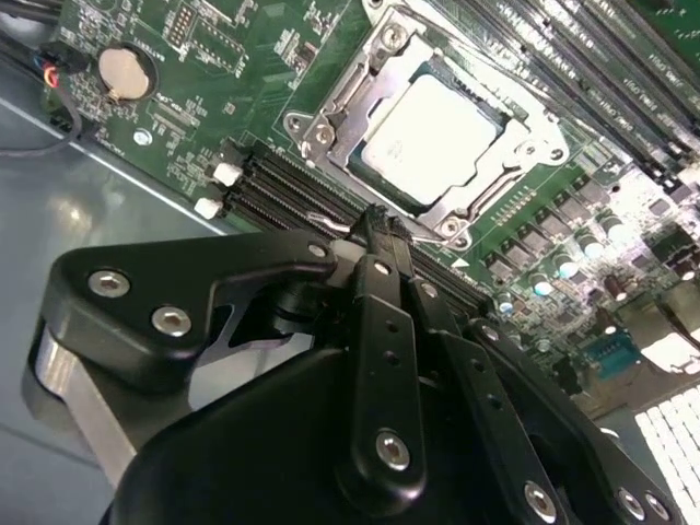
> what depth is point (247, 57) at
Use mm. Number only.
168
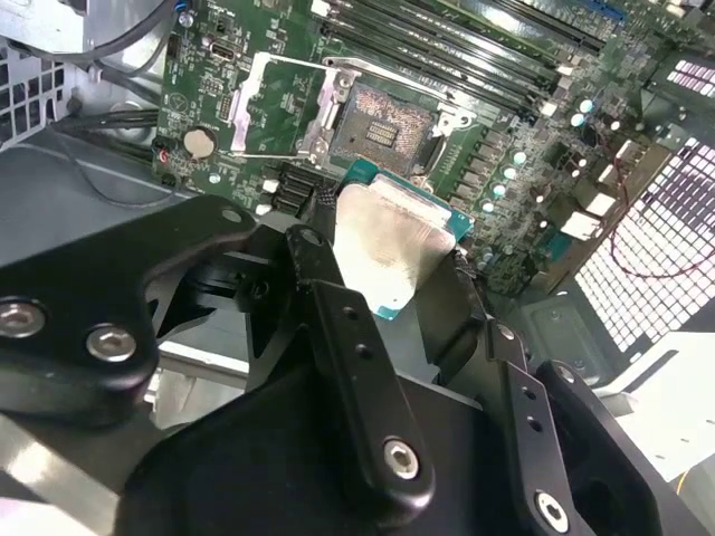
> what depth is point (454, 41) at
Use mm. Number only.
262
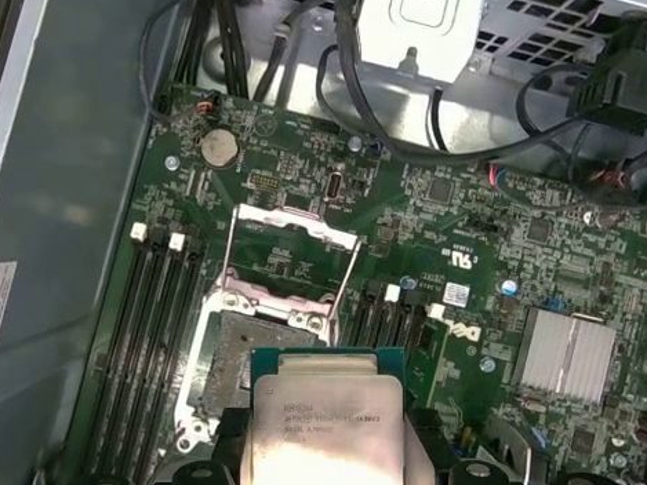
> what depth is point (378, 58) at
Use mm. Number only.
219
